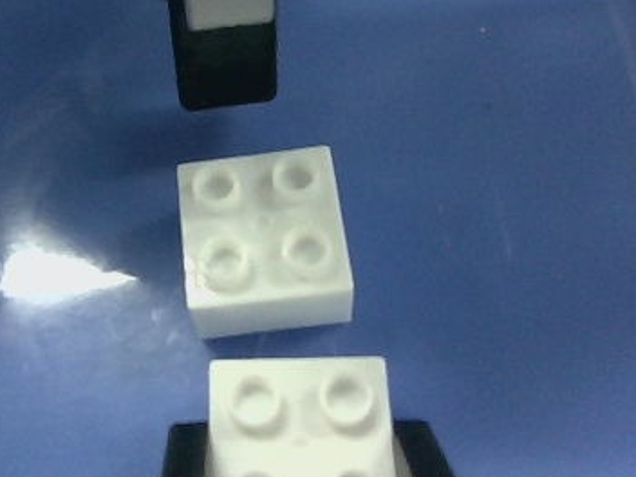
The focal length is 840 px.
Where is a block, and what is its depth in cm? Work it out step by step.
Position in the image: (262, 230)
Opposite edges: (254, 155), (274, 329)
Apparent size = sqrt((274 - 254)^2 + (329 - 155)^2) = 175 px
True size ≈ 3.6 cm
Depth = focal length * true size / apparent size = 840 * 3.6 / 175 = 17.3 cm
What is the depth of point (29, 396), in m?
0.176
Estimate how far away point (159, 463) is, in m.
0.167
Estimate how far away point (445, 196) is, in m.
0.188
